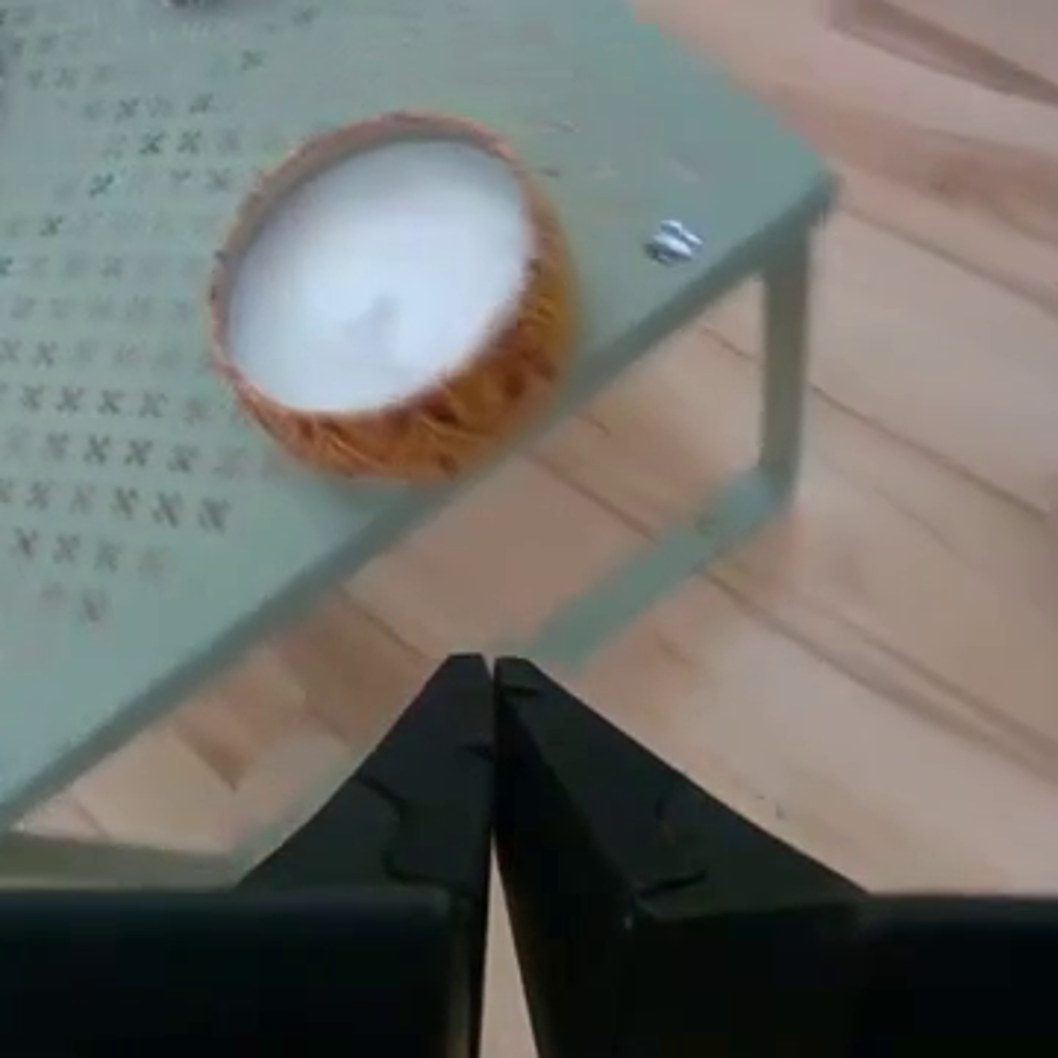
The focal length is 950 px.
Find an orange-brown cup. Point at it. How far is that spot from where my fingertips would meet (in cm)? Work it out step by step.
Where the fingertips would meet: pixel (494, 696), depth ≈ 10.9 cm
Orange-brown cup: pixel (392, 292), depth ≈ 16.4 cm
Ahead = object depth − fingertip depth = 16.4 − 10.9 = 5.5 cm
Right of the fingertips ≈ -1.2 cm
Down from the fingertips ≈ -6.0 cm
Distance = √(ahead² + right² + down²) = √(5.5² + (-1.2)² + (-6.0)²) = 8.2 cm
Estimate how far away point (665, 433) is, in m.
0.324
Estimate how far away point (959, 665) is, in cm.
27.7
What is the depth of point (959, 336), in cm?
30.4
